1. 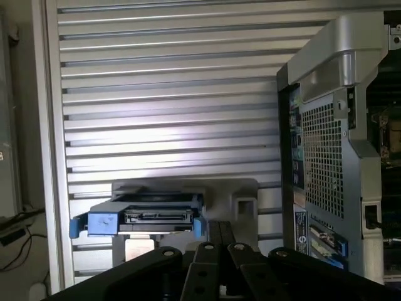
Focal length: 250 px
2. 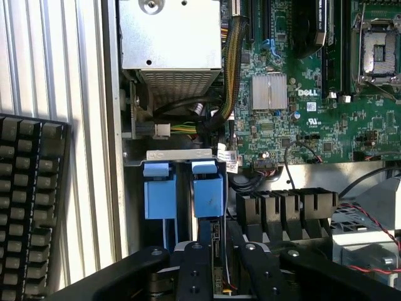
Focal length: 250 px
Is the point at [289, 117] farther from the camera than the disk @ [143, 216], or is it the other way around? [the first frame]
The point at [289, 117] is deeper.

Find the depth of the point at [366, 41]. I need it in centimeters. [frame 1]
Its depth is about 19.9 cm.

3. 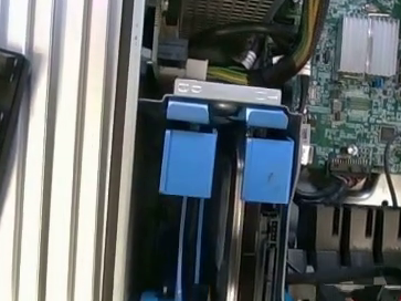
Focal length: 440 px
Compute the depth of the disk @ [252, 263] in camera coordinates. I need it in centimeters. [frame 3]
About 18.6 cm from the camera.

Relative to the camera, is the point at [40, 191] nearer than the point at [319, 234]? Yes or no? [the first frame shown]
no

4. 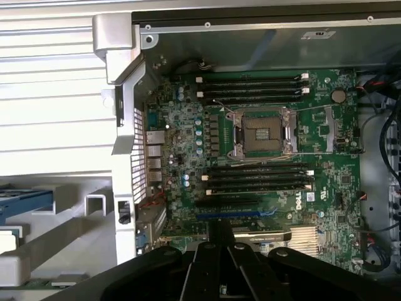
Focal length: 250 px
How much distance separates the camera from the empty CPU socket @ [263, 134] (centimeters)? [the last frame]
About 35.7 cm from the camera.

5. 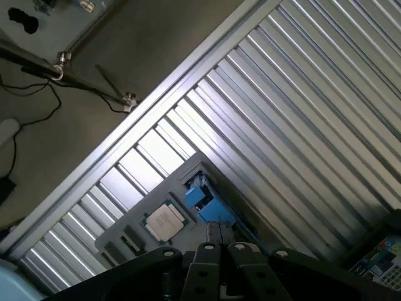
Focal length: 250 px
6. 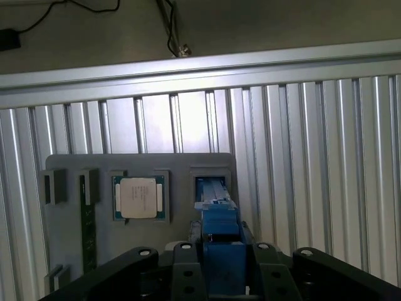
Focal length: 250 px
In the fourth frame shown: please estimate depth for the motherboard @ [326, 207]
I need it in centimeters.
Roughly 36.1 cm from the viewpoint.

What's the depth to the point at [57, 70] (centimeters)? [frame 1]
It's about 36.8 cm away.

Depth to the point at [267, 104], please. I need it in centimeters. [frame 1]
Depth: 36.6 cm.

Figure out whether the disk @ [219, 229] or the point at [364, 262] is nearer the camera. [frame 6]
the disk @ [219, 229]

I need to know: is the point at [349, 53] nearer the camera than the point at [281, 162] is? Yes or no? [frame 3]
no

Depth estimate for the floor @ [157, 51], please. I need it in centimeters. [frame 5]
Roughly 114.1 cm from the viewpoint.

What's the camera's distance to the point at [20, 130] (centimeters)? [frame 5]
Estimated at 119.9 cm.

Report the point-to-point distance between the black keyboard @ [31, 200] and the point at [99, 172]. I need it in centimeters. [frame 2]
They're about 7.9 cm apart.

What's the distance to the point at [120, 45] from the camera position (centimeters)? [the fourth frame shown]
Close to 20.6 cm.

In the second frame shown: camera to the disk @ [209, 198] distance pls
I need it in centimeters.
17.2 cm from the camera.

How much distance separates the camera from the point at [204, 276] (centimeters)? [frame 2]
About 8.3 cm from the camera.

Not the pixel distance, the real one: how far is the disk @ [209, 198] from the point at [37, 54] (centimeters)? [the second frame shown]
Somewhere around 28.9 cm.

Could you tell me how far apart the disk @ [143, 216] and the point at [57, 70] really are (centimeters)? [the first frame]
It's about 28.8 cm.

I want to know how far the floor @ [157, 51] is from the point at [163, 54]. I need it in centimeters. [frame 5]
Roughly 3.0 cm in a straight line.

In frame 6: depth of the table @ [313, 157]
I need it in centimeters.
About 27.0 cm.

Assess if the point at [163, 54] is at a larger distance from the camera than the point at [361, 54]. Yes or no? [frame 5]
yes

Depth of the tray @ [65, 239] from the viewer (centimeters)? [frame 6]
The tray @ [65, 239] sits about 27.0 cm away.

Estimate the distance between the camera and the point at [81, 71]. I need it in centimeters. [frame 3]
Approximately 33.6 cm.

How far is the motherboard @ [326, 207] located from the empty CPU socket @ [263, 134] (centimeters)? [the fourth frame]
I get 14.3 cm.

